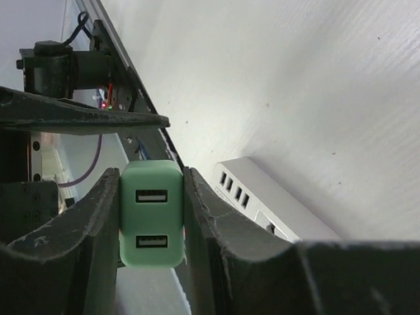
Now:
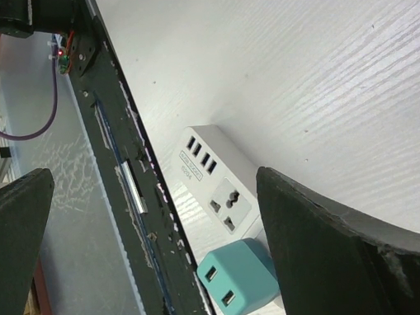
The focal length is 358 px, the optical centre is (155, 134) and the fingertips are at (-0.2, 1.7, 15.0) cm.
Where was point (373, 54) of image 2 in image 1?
[385, 66]
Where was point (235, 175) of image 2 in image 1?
[267, 206]
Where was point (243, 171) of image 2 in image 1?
[275, 202]
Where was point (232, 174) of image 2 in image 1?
[264, 206]
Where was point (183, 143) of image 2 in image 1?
[216, 180]
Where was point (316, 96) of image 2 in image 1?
[336, 117]
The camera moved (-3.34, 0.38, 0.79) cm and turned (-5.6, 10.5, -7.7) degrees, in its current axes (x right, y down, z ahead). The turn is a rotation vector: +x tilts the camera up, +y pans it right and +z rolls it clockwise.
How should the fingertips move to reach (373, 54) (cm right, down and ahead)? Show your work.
In image 1: (385, 66)
Lens distortion: small
With the camera's turn undone = (385, 66) rotated by (5.6, -10.5, 7.7) degrees = (313, 62)
Disparity in x = 313 − 373 = -60 px
Pixels from centre = 313 − 155 = 158 px
Depth = (focal length × move right − pixels from centre × move ahead) / disparity = (358 × (-3.34) − 158 × 0.79) / (-60) = (-1195.72 − 124.82) / (-60) = -1320.54 / (-60) = 22.0 cm
Right of the camera = (x − centre x) × depth / focal length = (373 − 155) × 22.0 / 358 = 13.4 cm
Down from the camera = (y − centre y) × depth / focal length = (54 − 134) × 22.0 / 358 = -4.9 cm
From the fingertips = (right, down, depth) − fingertips = (13.4, -4.9, 22.0) − (-0.2, 1.7, 15.0) = (13.6, -6.6, 7.0) cm
If I closed now, would that point be between the fingertips? no
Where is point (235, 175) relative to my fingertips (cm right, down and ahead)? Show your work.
In image 1: (267, 206)
Lens distortion: small
With the camera's turn undone = (267, 206) rotated by (5.6, -10.5, 7.7) degrees = (189, 178)
Disparity in x = 189 − 235 = -46 px
Pixels from centre = 189 − 155 = 34 px
Depth = (focal length × move right − pixels from centre × move ahead) / disparity = (358 × (-3.34) − 34 × 0.79) / (-46) = (-1195.72 − 26.86) / (-46) = -1222.58 / (-46) = 26.6 cm
Right of the camera = (x − centre x) × depth / focal length = (235 − 155) × 26.6 / 358 = 5.9 cm
Down from the camera = (y − centre y) × depth / focal length = (175 − 134) × 26.6 / 358 = 3.0 cm
From the fingertips = (right, down, depth) − fingertips = (5.9, 3.0, 26.6) − (-0.2, 1.7, 15.0) = (6.1, 1.3, 11.6) cm
If I closed now, would that point be between the fingertips? no
